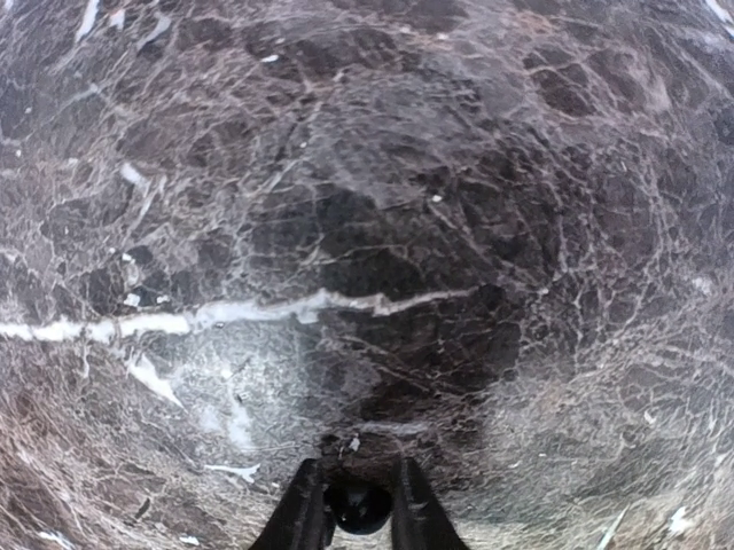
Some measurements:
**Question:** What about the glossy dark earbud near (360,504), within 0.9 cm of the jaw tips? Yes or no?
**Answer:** no

